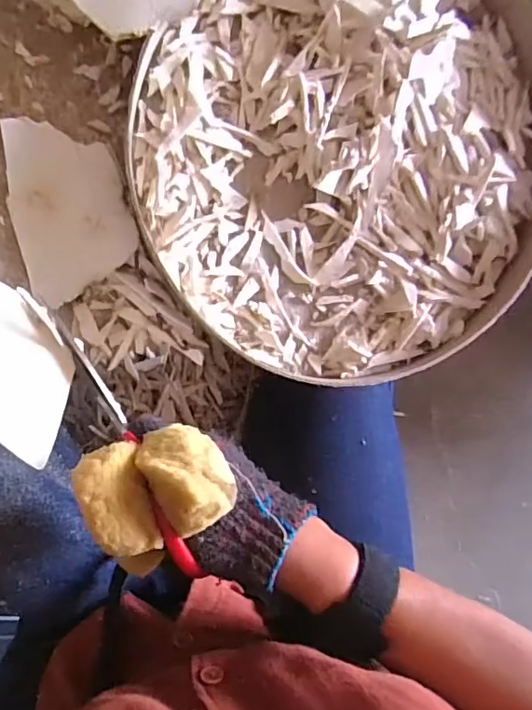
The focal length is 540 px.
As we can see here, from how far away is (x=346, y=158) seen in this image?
1.307ft

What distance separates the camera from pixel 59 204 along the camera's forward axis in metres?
0.386

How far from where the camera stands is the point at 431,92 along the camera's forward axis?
0.423 meters

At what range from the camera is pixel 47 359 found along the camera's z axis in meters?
0.311

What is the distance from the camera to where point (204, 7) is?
1.313ft

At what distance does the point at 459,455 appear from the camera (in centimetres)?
96.5

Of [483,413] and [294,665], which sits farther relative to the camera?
[483,413]

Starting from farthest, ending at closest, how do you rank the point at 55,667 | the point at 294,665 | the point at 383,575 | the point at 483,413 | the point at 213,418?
the point at 483,413
the point at 213,418
the point at 55,667
the point at 383,575
the point at 294,665

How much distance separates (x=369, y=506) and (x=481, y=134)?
0.286 m

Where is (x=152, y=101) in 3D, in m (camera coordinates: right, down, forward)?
(-0.081, -0.169, 0.395)

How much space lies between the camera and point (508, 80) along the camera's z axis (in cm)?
44.4

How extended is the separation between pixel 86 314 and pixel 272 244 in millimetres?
147

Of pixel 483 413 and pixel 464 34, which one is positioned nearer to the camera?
pixel 464 34

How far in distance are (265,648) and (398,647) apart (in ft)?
0.230

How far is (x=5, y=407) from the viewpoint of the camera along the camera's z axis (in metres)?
0.299

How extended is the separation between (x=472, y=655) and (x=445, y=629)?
0.68 inches

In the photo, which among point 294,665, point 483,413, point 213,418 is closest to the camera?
point 294,665

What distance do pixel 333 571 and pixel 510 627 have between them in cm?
9.5

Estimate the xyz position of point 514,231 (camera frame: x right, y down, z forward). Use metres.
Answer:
(0.184, -0.087, 0.456)

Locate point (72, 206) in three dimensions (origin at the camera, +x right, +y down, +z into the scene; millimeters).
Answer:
(-139, -101, 388)

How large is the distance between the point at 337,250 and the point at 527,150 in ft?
0.531

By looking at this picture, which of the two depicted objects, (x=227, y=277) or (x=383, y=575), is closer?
(x=383, y=575)

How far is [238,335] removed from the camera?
16.40 inches
